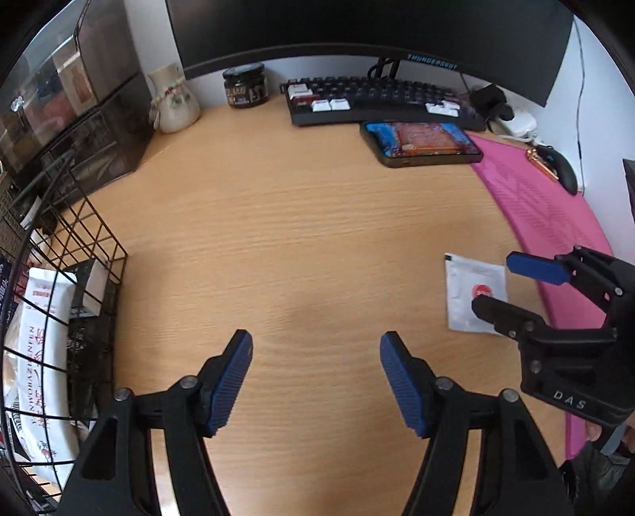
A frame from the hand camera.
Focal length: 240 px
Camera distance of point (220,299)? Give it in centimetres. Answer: Approx. 16.4 centimetres.
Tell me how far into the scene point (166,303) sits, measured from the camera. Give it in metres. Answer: Approx. 0.163 metres.
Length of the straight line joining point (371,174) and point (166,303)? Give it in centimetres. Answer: Approx. 21.5 centimetres.
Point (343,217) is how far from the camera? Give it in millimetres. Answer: Approx. 196 millimetres.
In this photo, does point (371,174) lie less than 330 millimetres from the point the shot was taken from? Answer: Yes.
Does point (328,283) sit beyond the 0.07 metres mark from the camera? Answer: Yes.
